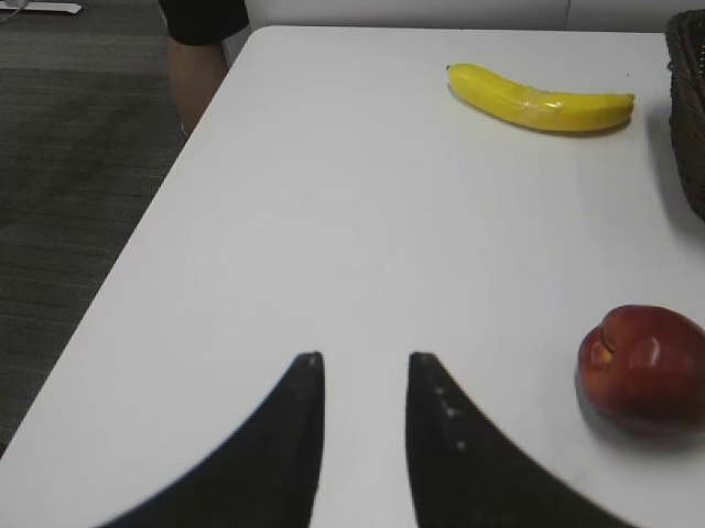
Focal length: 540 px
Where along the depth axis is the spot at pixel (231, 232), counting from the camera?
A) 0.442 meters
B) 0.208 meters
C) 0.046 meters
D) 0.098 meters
A)
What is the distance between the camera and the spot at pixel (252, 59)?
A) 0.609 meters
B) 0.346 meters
A)
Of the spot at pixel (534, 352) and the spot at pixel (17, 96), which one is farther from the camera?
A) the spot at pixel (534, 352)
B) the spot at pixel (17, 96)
B)
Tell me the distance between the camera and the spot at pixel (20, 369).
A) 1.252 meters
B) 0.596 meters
A)
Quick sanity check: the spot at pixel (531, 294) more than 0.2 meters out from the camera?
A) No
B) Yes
B)
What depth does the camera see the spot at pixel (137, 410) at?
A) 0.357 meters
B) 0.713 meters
A)
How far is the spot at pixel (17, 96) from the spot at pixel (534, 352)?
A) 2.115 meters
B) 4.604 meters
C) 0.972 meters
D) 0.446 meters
A)
